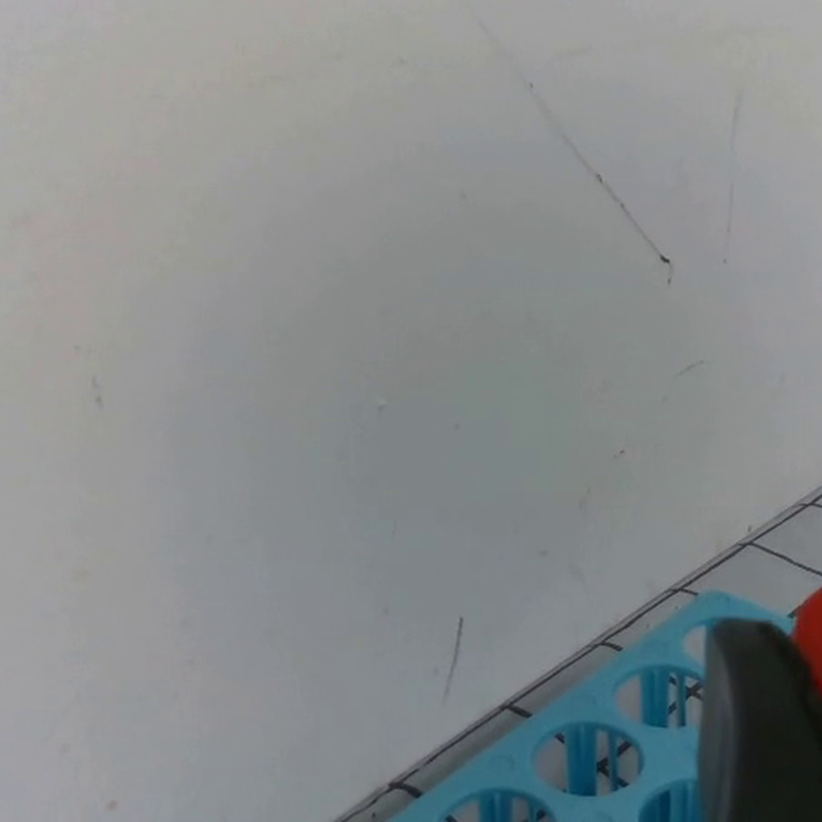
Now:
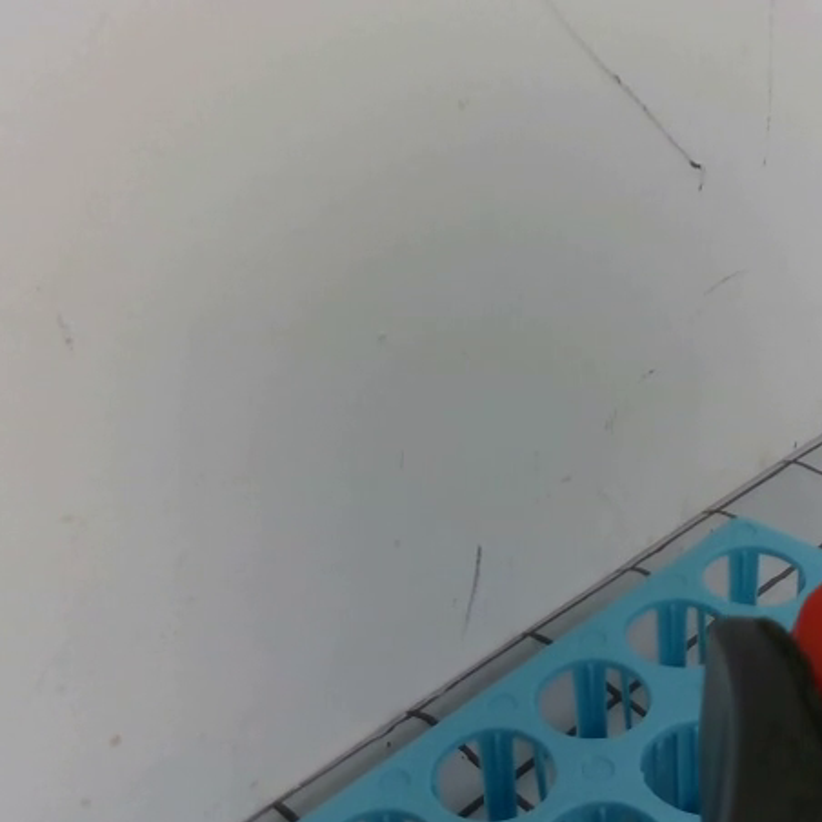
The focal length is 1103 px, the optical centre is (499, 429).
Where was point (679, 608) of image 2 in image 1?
[661, 673]
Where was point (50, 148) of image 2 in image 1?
[94, 219]
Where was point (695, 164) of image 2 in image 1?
[665, 259]
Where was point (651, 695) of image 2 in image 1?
[643, 754]
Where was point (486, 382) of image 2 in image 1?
[474, 456]
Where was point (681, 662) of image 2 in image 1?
[665, 725]
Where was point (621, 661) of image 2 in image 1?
[611, 722]
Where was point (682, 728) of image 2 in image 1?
[675, 785]
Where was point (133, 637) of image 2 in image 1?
[136, 698]
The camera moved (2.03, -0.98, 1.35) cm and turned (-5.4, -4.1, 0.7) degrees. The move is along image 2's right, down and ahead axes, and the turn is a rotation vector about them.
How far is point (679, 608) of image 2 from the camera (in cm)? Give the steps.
In image 1: (661, 673)
Lens distortion: small
Corrected for the turn = (661, 673) rotated by (5.4, 4.1, -0.7) degrees = (742, 566)
Disparity in x = 742 - 679 = 63 px
Pixels from centre = 742 - 499 = 243 px
Depth = (focal length * move right - pixels from centre * move ahead) / disparity = (1103 * 2.03 - 243 * 1.35) / 63 = (2239.09 - 328.05) / 63 = 1911.04 / 63 = 30.3 cm
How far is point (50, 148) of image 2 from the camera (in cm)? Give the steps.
In image 1: (94, 219)
Lens distortion: small
Corrected for the turn = (94, 219) rotated by (5.4, 4.1, -0.7) degrees = (170, 120)
Disparity in x = 170 - 50 = 120 px
Pixels from centre = 170 - 499 = -329 px
Depth = (focal length * move right - pixels from centre * move ahead) / disparity = (1103 * 2.03 - (-329) * 1.35) / 120 = (2239.09 - (-444.15)) / 120 = 2683.24 / 120 = 22.4 cm
